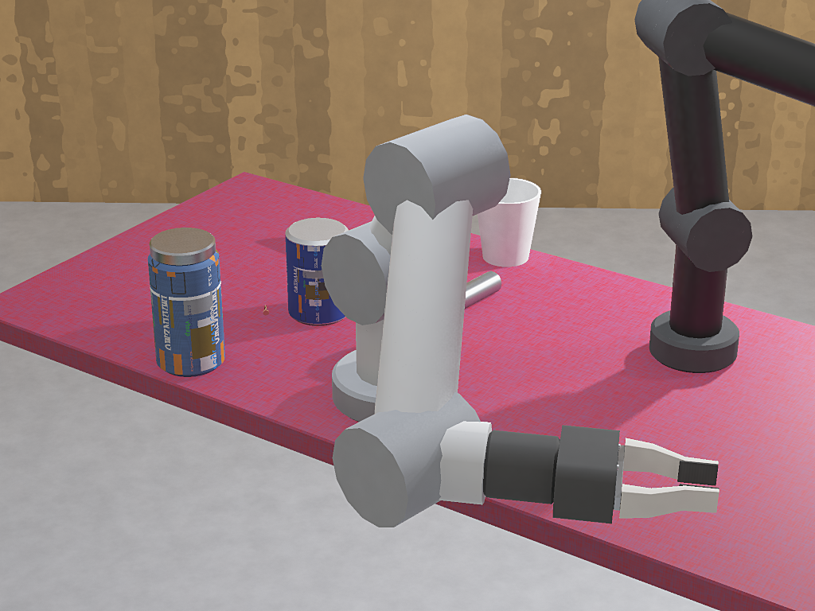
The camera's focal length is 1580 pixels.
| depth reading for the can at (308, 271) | 1.82 m |
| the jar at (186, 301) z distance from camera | 1.70 m |
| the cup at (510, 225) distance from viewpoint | 1.96 m |
